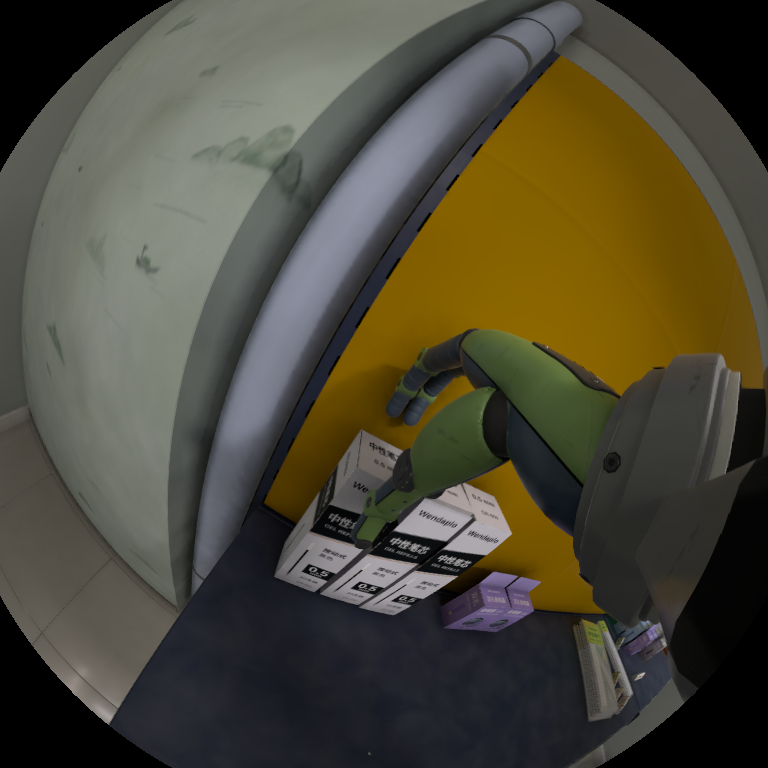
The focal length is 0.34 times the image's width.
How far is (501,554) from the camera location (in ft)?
0.901

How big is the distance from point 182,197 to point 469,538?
18.73 inches

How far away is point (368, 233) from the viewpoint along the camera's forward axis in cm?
27.5

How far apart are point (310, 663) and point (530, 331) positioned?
372mm

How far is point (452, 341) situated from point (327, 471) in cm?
19.4

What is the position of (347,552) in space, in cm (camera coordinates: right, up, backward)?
(-3.1, -14.4, -19.2)

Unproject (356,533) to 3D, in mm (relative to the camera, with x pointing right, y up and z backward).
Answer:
(-17, -92, -144)

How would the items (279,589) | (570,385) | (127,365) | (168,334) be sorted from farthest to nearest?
1. (127,365)
2. (168,334)
3. (279,589)
4. (570,385)

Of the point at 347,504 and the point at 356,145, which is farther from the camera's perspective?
the point at 356,145

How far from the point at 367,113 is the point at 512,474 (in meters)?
0.477

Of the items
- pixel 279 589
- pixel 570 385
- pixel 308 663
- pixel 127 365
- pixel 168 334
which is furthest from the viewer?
pixel 127 365

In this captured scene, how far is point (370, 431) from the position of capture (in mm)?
244

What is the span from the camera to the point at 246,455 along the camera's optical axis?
1.200 ft

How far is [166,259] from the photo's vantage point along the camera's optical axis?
0.720 ft

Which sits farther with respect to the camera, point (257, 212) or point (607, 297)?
point (257, 212)

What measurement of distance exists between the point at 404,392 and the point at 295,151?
271 mm

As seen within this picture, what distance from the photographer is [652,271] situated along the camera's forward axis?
0.166 meters

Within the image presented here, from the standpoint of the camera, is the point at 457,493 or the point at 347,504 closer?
the point at 347,504

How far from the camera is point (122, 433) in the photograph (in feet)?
0.999

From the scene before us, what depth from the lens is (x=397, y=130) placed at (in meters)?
0.222

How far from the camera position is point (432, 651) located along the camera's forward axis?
0.199m

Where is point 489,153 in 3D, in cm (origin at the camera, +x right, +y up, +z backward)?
(9.7, 21.3, -16.4)

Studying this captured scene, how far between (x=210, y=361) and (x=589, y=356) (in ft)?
1.462
